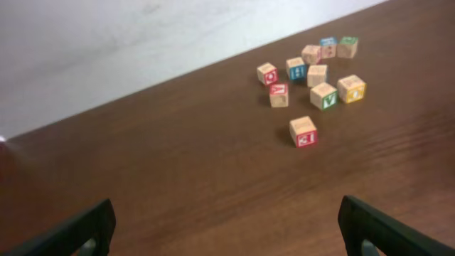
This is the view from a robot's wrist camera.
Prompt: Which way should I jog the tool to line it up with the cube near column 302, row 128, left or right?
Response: Hmm, right.

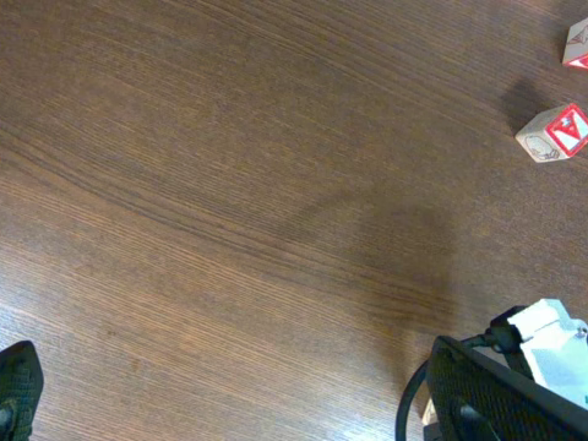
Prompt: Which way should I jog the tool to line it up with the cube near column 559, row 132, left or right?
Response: Hmm, right.

